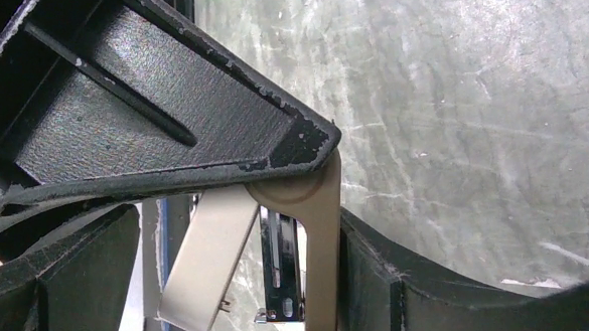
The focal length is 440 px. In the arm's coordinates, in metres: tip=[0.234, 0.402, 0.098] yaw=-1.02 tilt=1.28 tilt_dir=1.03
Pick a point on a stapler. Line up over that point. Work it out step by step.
Stapler: pixel (322, 263)
Where the gripper would land: (230, 214)
Gap right in the image ~ 0.044 m
Gap up in the image ~ -0.013 m
Image right, in the arm's axes = (cos(yaw), sin(yaw)) = (cos(-1.02), sin(-1.02)) = (0.523, -0.852)
Image up, in the arm's axes = (-sin(yaw), cos(yaw)) = (0.852, 0.523)
Move = gap right * image right + gap up * image up = 0.044 * (0.523, -0.852) + (-0.013) * (0.852, 0.523) = (0.012, -0.044) m
Target = tip + move = (0.234, 0.402) + (0.012, -0.044) = (0.246, 0.358) m
Length of the move = sqrt(0.012**2 + (-0.044)**2) = 0.046 m
Lined up already (within 0.02 m)? 0.046 >= 0.02, so no
